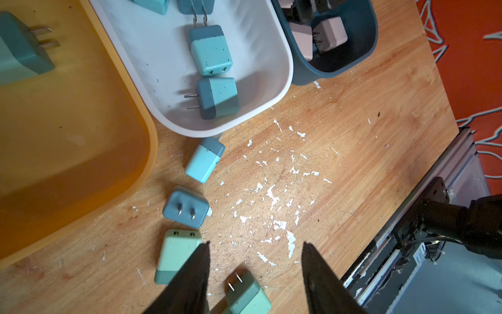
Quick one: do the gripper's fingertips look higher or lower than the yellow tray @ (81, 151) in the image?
lower
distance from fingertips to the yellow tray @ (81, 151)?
20.2 cm
